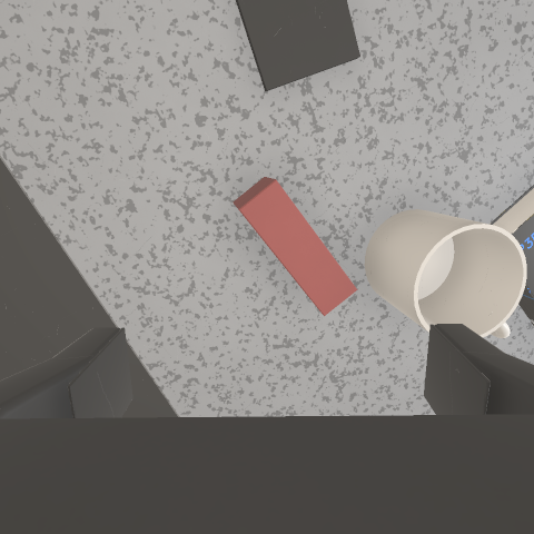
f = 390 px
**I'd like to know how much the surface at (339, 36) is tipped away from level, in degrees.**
~0°.

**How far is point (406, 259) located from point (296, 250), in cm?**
~7.8 cm.

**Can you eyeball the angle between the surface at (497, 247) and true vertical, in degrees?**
~0°.

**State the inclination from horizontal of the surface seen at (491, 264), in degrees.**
~90°.

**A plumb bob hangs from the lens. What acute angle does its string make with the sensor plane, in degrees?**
~72°.

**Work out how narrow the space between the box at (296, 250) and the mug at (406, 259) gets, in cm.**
~2.7 cm.

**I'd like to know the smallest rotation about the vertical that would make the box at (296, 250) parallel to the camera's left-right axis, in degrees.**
~52°.

